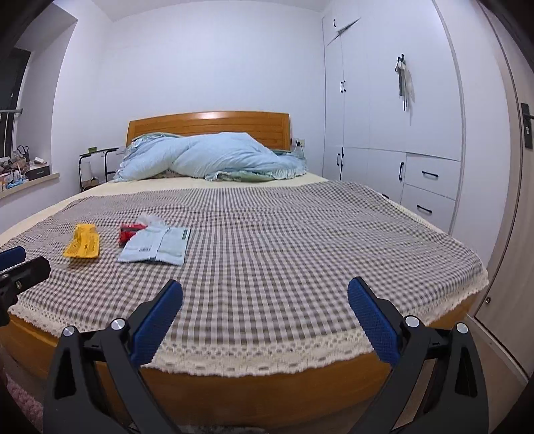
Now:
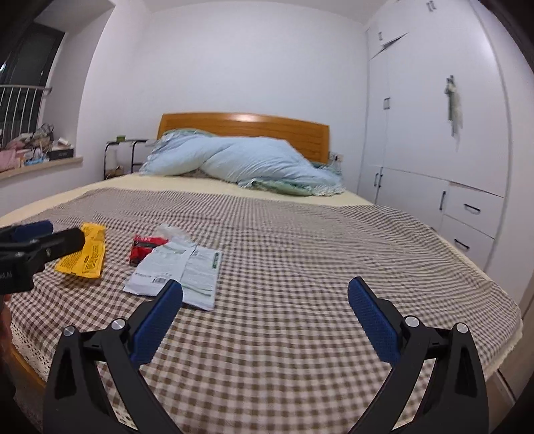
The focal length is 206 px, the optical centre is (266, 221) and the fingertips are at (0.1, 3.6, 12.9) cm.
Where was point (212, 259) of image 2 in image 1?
[182, 234]
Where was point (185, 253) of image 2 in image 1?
[161, 232]
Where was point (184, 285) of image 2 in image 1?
[161, 251]
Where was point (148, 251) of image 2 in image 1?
[132, 234]
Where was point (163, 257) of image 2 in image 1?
[144, 236]
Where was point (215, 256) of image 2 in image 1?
[184, 232]
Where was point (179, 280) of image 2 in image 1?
[158, 249]
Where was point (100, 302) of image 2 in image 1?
[101, 272]
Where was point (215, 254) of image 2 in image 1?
[184, 230]
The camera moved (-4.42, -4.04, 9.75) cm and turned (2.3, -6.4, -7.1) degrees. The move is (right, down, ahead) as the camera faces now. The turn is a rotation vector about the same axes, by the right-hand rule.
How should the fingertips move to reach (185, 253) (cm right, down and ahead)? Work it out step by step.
Match in image 1: (161, 232)
Lens distortion: too large to triangulate
Depth by eye ≈ 32.6 cm
Right of the camera ≈ -13.6 cm
Down from the camera ≈ 5.5 cm
From the fingertips = (right, down, depth) − fingertips = (-13.6, 5.5, 32.6) − (0.1, 3.6, 12.9) = (-13.7, 1.9, 19.7) cm
Would closing now pinch that exact spot? no
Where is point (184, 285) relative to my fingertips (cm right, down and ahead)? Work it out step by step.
Match in image 1: (161, 251)
Lens distortion: too large to triangulate
Depth by eye ≈ 24.9 cm
Right of the camera ≈ -10.8 cm
Down from the camera ≈ 8.5 cm
From the fingertips = (right, down, depth) − fingertips = (-10.8, 8.5, 24.9) − (0.1, 3.6, 12.9) = (-10.9, 4.9, 12.0) cm
Would closing now pinch that exact spot? no
